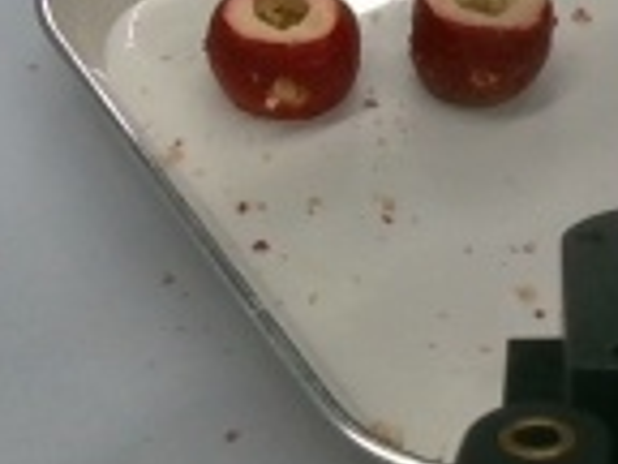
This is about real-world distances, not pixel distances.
- distance point <199, 204> to point <306, 126>: 0.03 meters
- direct distance point <396, 36>–point <96, 186>: 0.07 meters
- straight-line distance point <341, 143> to point <173, 161>: 0.03 meters
- depth to point <306, 126>: 0.19 meters
- depth at point <281, 131>: 0.19 meters
- proximity winner point <199, 204> vs point <396, 36>: Point <199, 204>
- point <341, 143> depth (from camera): 0.19 meters
